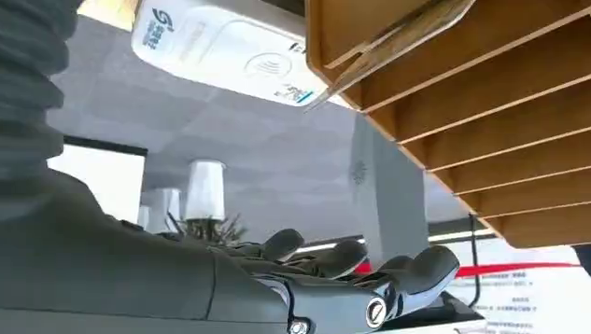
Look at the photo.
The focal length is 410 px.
point x=379, y=248 vs point x=326, y=111 nearer camera ... point x=379, y=248
point x=391, y=30 z-depth (centimeters) ... 14.6
point x=429, y=10 depth (from camera) (centimeters) ... 12.7
point x=425, y=14 depth (centimeters) ... 12.8
